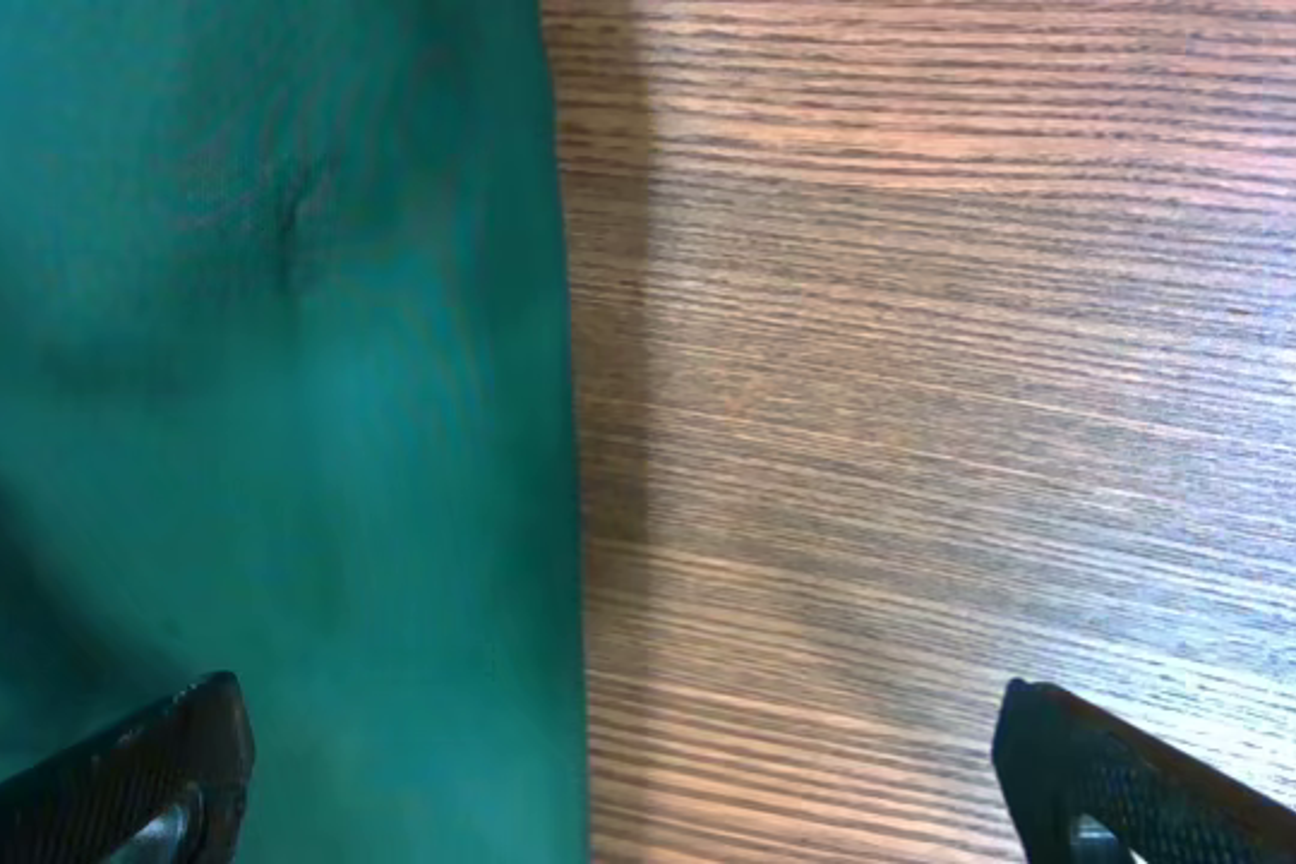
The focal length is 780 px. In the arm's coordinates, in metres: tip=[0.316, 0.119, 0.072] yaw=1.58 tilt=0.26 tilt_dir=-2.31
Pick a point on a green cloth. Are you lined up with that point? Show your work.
Green cloth: at (224, 291)
Spot straight below the gripper: (714, 493)
Gap right in the picture ≈ -0.108 m
Gap up in the picture ≈ 0.044 m
Picture right, in the arm's axes = (cos(yaw), sin(yaw)) = (cos(1.58), sin(1.58)) = (-0.009, 1.000)
Picture up, in the arm's axes = (-sin(yaw), cos(yaw)) = (-1.000, -0.009)
Move = gap right · picture right + gap up · picture up = -0.108 · (-0.009, 1.000) + 0.044 · (-1.000, -0.009) = (-0.043, -0.108) m
Target = tip + move = (0.316, 0.119) + (-0.043, -0.108) = (0.273, 0.011) m
Length of the move = √((-0.043)² + (-0.108)²) = 0.116 m
Lined up (within 0.02 m)? 0.116 ≥ 0.02, so no
